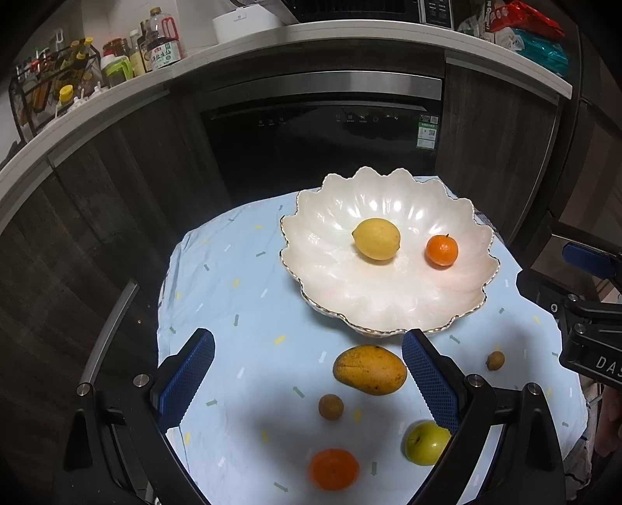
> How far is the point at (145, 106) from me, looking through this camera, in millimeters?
365 mm
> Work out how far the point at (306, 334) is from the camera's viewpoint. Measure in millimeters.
275 mm
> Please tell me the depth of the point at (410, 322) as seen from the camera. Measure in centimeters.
25.3 cm
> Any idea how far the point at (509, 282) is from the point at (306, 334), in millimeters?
310 mm
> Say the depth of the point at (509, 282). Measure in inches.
10.4 in
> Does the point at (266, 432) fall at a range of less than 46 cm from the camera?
yes
